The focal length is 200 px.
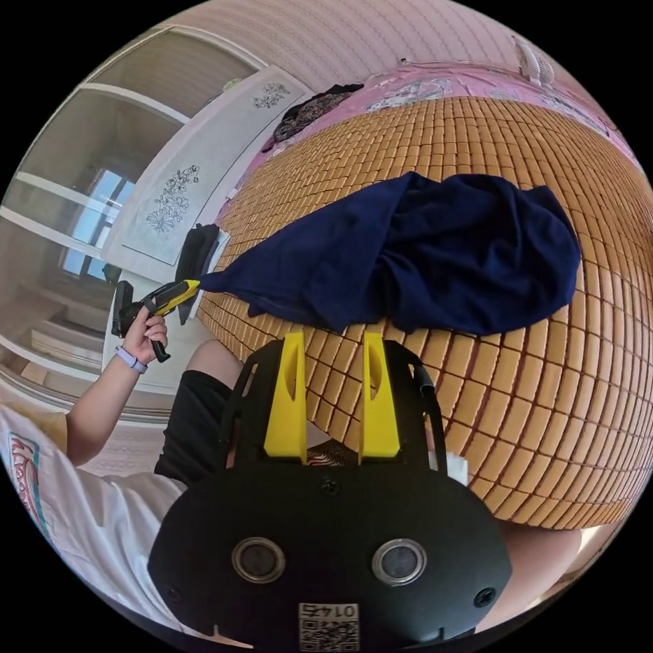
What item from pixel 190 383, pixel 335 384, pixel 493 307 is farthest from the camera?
pixel 190 383

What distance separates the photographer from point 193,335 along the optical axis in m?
0.995

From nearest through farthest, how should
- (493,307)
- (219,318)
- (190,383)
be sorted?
(493,307)
(190,383)
(219,318)

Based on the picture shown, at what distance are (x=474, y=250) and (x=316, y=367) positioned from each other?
0.206m

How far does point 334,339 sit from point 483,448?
18.1cm

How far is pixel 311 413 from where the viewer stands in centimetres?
21.3

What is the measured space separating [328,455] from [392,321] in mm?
349

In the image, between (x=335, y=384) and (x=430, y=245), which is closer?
(x=430, y=245)

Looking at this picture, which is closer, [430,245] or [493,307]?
[493,307]

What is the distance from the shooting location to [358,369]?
18.9 cm

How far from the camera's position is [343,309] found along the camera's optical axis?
0.665 feet

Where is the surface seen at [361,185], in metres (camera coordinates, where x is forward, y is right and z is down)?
(0.269, 0.055, -0.231)

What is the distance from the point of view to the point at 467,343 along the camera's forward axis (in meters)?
0.138

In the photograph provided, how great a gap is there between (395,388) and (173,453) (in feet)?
1.094

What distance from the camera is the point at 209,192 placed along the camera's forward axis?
2.426 feet

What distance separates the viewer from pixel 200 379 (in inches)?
12.55

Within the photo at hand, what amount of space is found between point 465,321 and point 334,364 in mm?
135

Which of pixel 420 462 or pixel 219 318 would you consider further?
pixel 219 318

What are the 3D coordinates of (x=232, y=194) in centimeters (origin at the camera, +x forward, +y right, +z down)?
(77.1, -46.0, -64.5)

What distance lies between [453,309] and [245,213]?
656mm

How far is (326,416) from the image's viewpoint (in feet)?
0.652

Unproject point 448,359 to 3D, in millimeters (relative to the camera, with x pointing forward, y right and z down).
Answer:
(144, 103, 27)

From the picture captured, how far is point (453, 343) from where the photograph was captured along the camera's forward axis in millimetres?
146
